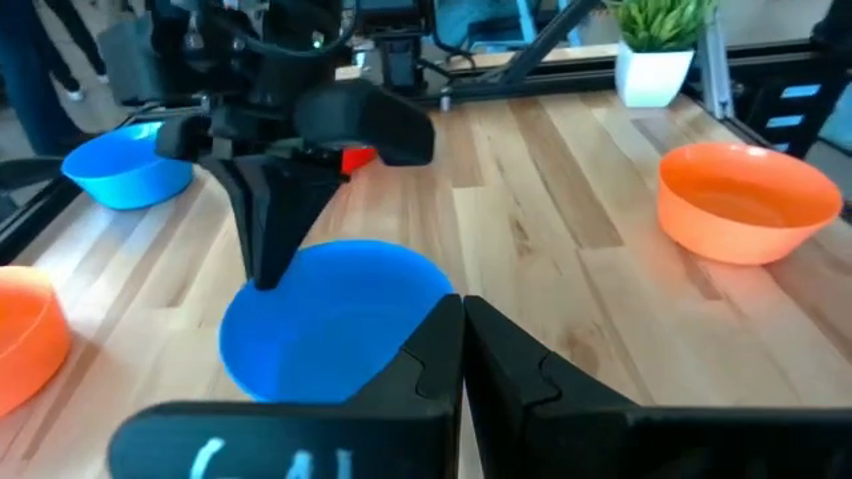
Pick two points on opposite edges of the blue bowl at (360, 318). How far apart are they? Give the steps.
Physical size: about 10.7 cm
Edge pixels: (248, 392), (396, 245)
Size in pixels = sqrt((396 - 248)^2 + (392 - 245)^2) = 209 px
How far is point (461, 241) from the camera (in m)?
0.366
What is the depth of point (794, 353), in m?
0.261
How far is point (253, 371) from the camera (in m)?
0.224
